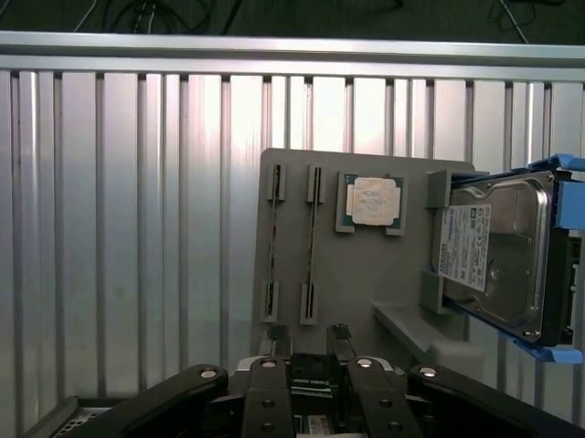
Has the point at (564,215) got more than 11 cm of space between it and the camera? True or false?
true
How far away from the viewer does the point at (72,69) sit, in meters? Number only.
0.338
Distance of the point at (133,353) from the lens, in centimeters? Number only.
34.5
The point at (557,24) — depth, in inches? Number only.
48.0
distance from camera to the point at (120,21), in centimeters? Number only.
117.2
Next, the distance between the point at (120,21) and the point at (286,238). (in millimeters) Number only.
1212
